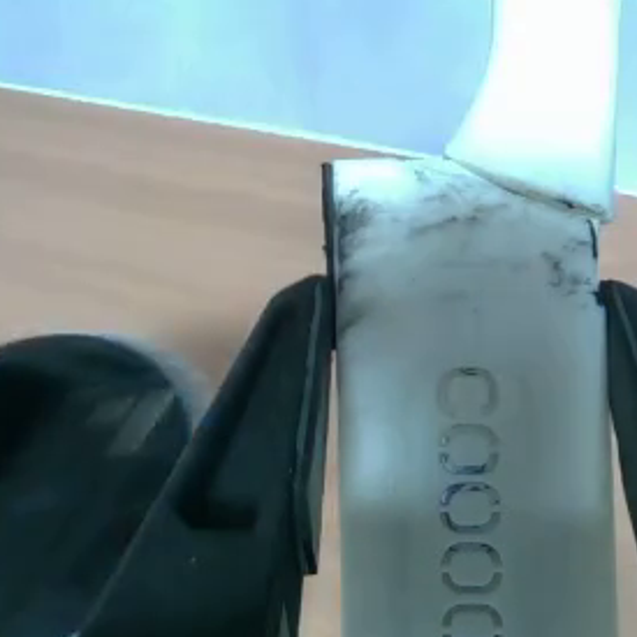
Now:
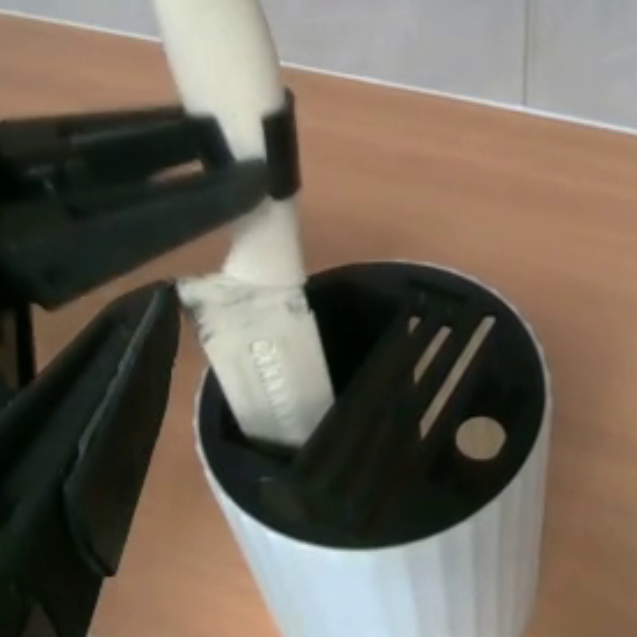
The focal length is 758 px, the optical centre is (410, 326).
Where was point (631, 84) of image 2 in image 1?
[407, 112]
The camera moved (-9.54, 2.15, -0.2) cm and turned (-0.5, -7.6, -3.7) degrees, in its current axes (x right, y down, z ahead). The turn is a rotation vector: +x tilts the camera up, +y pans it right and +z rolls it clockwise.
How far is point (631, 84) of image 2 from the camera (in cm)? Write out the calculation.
In image 1: (407, 112)
Lens distortion: small
Without the rotation = (407, 112) rotated by (0.5, 7.6, 3.7) degrees = (522, 106)
Shift in x = 522 - 631 = -109 px
Pixels from centre = 522 - 410 = 112 px
Depth = (focal length · move right - pixels from centre · move ahead) / shift = (758 · (-9.54) - 112 · (-0.2)) / (-109) = (-7231.32 - (-22.4)) / (-109) = -7208.92 / (-109) = 66.1 cm
